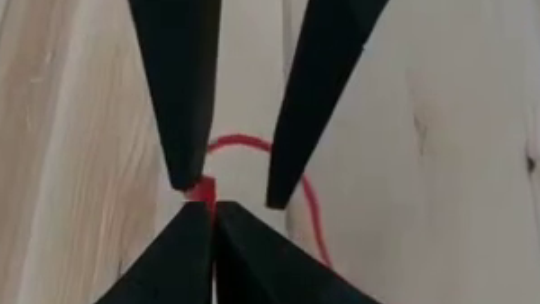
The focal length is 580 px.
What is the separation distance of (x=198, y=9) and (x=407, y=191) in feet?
0.375

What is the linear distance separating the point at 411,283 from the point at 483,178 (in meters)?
0.043

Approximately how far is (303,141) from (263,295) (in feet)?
0.133

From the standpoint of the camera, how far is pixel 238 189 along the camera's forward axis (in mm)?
200

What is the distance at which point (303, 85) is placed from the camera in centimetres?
10.7

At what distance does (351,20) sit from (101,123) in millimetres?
137

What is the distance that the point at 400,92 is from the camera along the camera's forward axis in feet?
0.710

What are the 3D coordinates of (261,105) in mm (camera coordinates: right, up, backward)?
(-4, 17, -216)

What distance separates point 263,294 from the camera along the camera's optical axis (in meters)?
0.076

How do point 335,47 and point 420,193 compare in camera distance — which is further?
point 420,193

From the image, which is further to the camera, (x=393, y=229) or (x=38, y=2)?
(x=38, y=2)

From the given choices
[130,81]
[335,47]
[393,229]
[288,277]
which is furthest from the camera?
[130,81]

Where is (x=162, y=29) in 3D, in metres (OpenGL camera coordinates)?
(-0.020, 0.023, -0.106)

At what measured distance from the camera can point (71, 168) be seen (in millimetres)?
205

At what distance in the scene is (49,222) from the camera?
7.71 inches

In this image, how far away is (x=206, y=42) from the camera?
0.116 metres

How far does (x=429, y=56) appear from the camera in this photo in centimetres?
22.3

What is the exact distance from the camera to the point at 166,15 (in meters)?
0.105

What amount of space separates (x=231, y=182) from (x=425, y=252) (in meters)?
0.064

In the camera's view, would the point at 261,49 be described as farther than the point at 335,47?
Yes

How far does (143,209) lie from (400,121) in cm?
9.4

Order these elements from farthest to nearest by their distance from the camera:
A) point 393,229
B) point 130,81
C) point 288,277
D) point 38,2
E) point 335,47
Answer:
point 38,2 → point 130,81 → point 393,229 → point 335,47 → point 288,277

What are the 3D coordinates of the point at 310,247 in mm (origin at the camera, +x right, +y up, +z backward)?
(12, -30, -191)
